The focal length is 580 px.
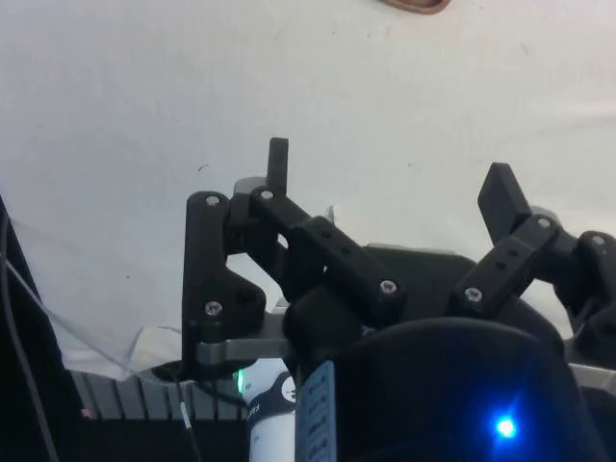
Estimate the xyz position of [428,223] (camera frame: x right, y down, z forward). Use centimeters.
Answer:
(14.5, -2.2, 71.5)

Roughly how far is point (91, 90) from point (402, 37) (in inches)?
11.94

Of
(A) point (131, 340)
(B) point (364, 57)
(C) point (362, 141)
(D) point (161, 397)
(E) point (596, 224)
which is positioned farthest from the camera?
(D) point (161, 397)

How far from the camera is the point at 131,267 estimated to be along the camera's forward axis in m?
0.765

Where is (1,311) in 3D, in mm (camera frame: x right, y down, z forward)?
(-409, 93, 783)

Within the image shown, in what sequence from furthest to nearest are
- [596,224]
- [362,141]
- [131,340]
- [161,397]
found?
1. [161,397]
2. [131,340]
3. [596,224]
4. [362,141]

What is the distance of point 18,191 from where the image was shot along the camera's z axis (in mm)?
667

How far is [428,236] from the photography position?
0.731m

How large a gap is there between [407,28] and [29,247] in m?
0.521

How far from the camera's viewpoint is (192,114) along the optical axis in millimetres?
597

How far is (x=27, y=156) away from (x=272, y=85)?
0.914ft

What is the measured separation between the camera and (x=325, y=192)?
2.220 ft

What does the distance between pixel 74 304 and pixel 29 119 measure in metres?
0.309

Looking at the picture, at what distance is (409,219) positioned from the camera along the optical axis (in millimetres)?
710

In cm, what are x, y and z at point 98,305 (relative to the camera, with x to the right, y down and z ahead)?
(-29.5, 9.0, 82.2)

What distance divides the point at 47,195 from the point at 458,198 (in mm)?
473

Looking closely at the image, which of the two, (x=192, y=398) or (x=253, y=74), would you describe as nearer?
(x=253, y=74)

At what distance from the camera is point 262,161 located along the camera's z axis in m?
0.642

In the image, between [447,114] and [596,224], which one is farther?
[596,224]

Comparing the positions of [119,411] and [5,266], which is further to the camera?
[119,411]

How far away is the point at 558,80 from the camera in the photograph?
0.578m

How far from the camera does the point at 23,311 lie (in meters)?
0.824
